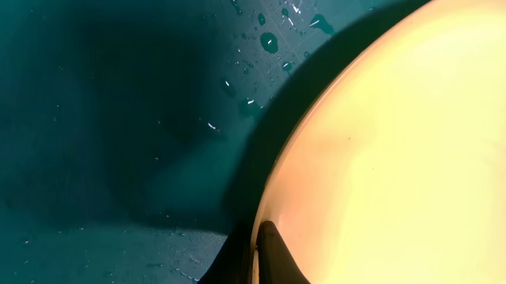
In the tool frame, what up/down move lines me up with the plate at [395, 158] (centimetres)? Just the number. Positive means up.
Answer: 2.1
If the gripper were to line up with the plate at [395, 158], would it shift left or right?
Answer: right
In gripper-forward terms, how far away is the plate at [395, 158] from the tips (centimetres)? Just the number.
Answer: 2.0
